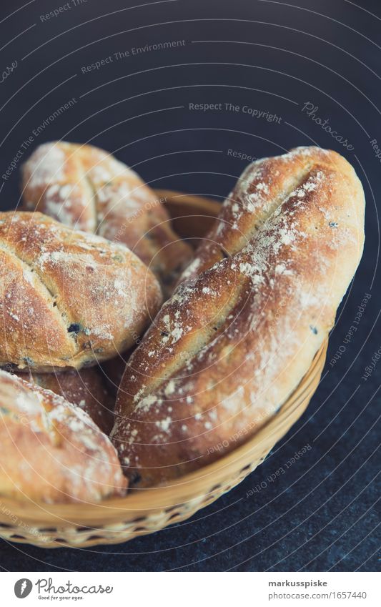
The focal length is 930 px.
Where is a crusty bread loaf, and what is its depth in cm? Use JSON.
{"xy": [243, 316], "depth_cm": 40.8}
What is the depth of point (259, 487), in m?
0.44
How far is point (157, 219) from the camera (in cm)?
50.0
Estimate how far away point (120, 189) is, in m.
0.50
